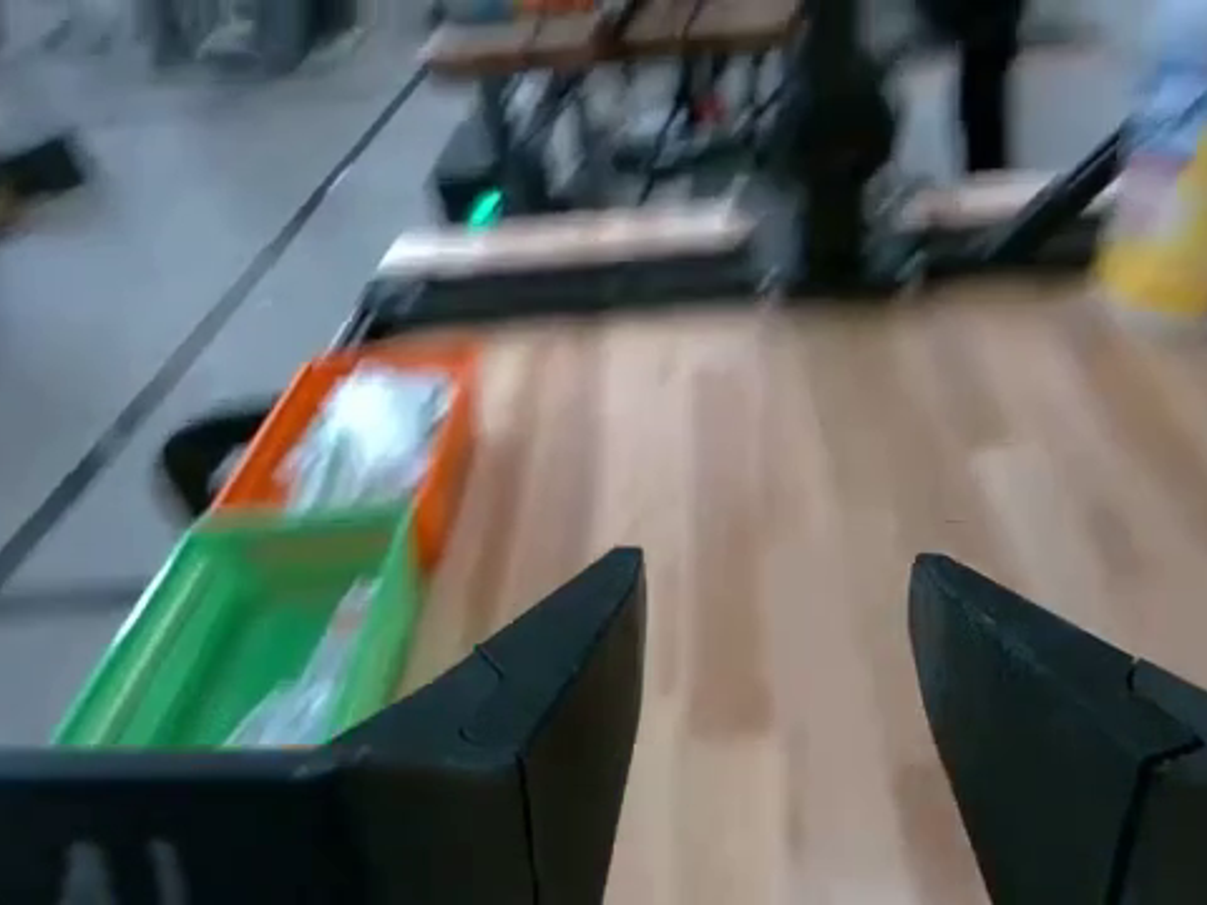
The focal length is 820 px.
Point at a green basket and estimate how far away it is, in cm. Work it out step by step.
Position in the image: (225, 627)
Endpoints: (231, 513), (240, 719)
Apparent span = sqrt((240 - 231)**2 + (719 - 513)**2) = 206 px
Physical span ~ 9.8 cm
Depth = focal length * physical span / apparent span = 820 * 9.8 / 206 = 39.0 cm
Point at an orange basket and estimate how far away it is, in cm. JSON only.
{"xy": [448, 355], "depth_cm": 50.7}
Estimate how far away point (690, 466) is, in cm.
49.0
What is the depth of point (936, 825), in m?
0.312
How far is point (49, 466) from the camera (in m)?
1.997
